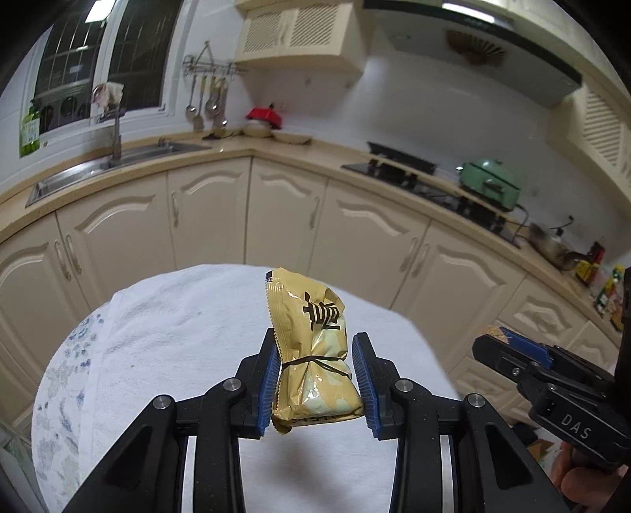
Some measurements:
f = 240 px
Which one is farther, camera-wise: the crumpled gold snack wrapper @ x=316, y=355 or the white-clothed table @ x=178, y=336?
white-clothed table

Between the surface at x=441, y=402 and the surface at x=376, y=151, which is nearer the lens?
surface at x=441, y=402

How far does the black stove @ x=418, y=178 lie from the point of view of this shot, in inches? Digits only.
34.7

